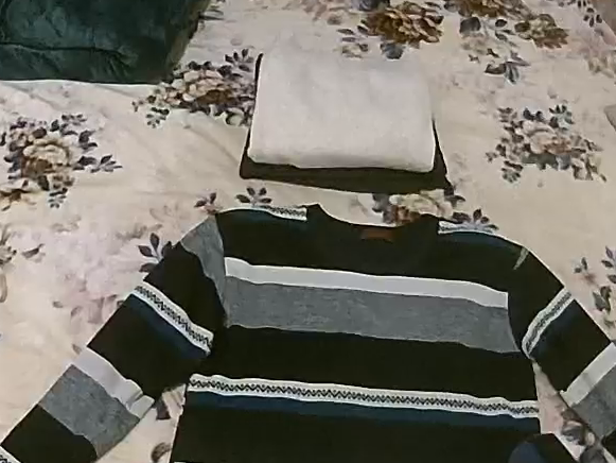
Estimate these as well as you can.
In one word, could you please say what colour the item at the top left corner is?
Green
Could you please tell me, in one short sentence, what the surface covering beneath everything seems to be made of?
It seems to be made of soft fabric.
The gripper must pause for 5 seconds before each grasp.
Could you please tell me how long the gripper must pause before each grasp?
5 seconds
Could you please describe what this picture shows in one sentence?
A striped long-sleeved sweater is laid out on a floral cloth, with a neatly folded white item on top of a dark one above it and a dark green cushion-like item in the top left corner.
To pick up the folded white garment near (344, 113), how wide is it across? Tell me briefly.
Best guess: 25.8 centimeters.
